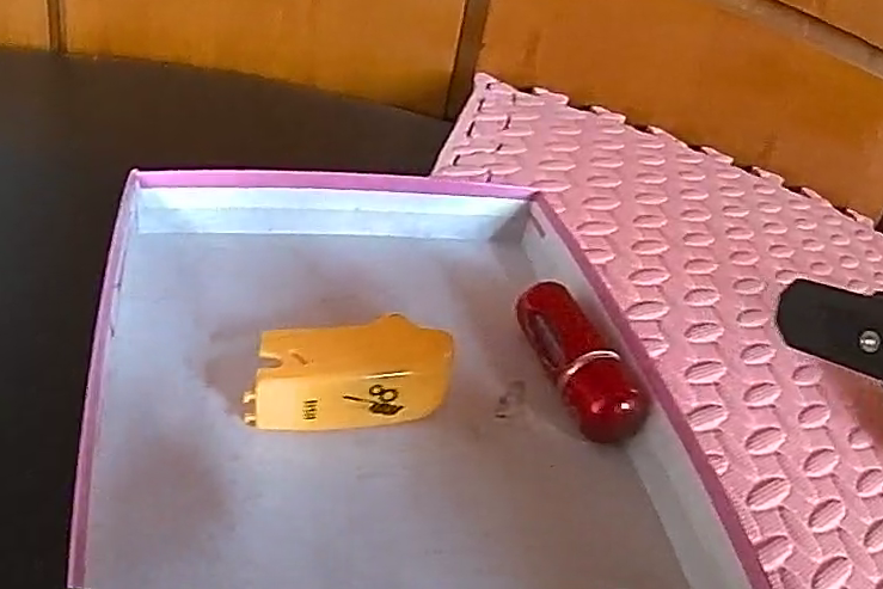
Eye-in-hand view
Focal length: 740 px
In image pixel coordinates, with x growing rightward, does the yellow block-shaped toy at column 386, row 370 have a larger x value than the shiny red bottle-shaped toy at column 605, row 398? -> no
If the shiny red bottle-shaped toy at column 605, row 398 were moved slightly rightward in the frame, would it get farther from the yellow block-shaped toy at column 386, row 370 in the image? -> yes
